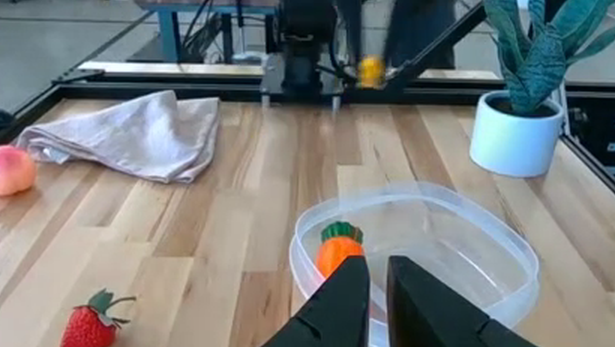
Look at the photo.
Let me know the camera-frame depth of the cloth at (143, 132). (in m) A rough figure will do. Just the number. 0.60
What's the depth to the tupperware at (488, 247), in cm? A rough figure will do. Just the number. 43
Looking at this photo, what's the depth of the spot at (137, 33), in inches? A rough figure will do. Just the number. 166
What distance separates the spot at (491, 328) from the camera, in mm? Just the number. 69
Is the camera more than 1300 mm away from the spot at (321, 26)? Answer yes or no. no
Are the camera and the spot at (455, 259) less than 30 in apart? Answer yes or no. yes
